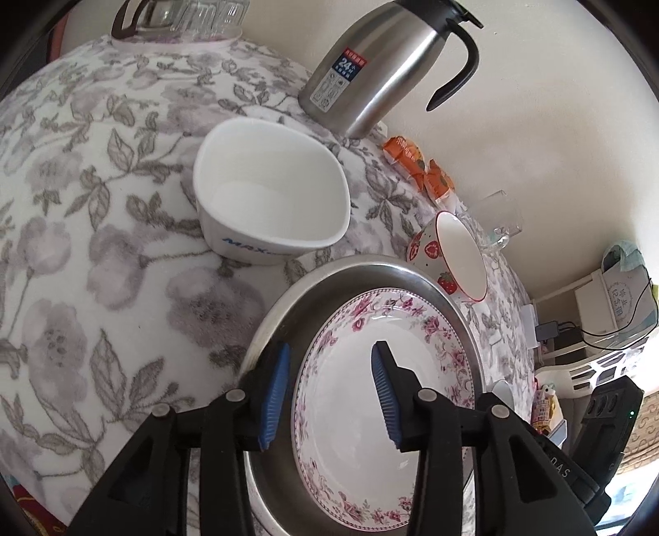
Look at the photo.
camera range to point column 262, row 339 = 11.7 centimetres.
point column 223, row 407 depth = 7.0 centimetres.
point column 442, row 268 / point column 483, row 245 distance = 20.3 centimetres.
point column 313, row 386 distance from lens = 14.2 centimetres.
